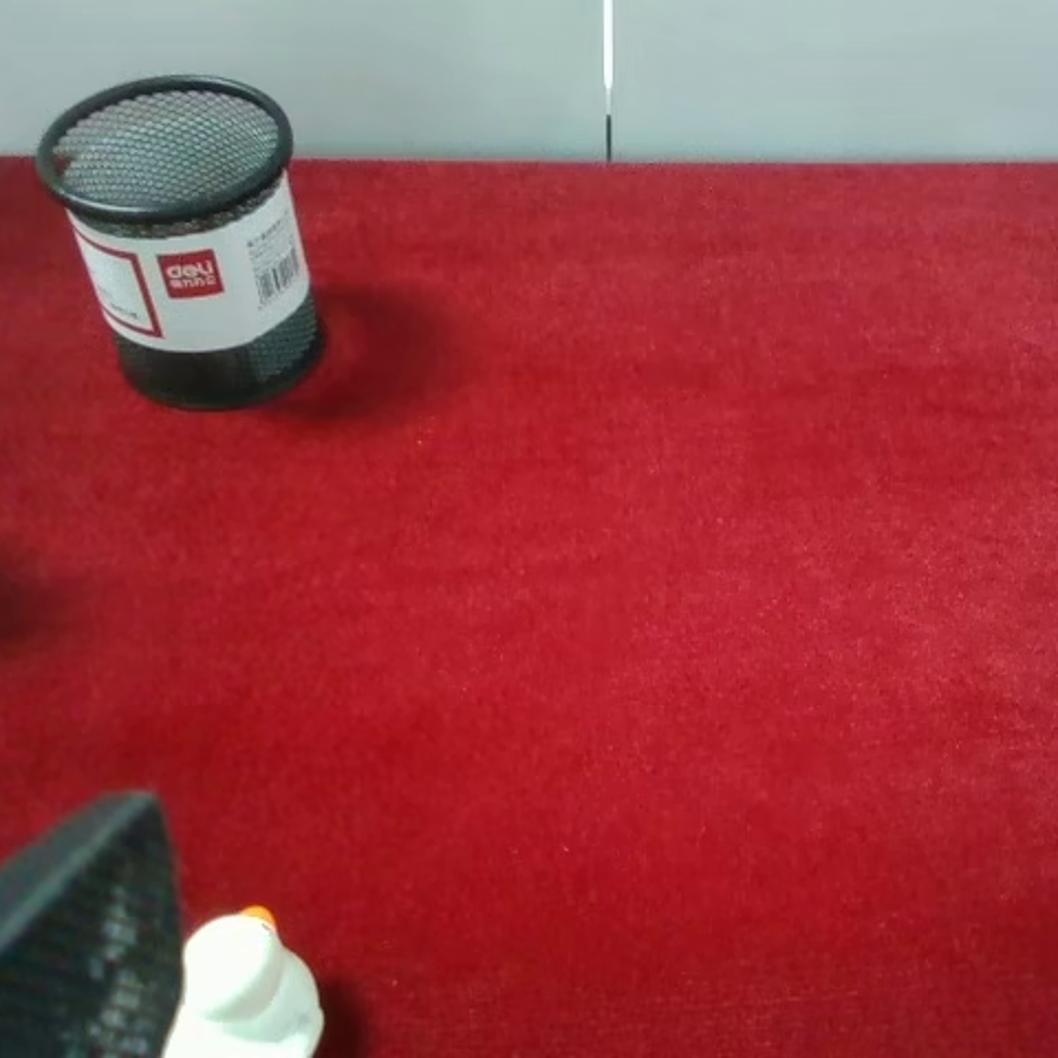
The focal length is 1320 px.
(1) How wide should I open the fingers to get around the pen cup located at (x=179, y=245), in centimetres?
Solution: roughly 7.9 cm
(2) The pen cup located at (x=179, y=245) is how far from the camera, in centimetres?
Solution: roughly 48.3 cm
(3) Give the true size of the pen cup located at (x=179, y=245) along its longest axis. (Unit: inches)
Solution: roughly 5.0 in
